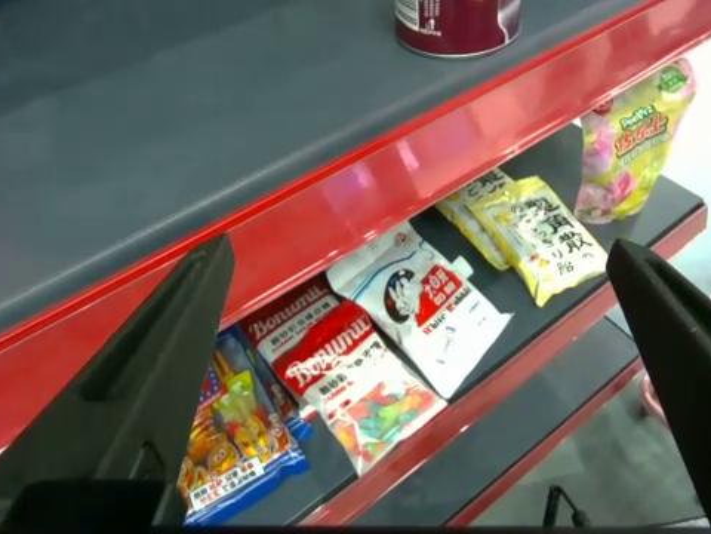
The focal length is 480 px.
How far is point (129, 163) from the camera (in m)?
0.213
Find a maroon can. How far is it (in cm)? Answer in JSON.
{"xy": [449, 28], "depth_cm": 22.9}
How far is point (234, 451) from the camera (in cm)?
51.7
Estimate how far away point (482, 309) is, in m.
0.614
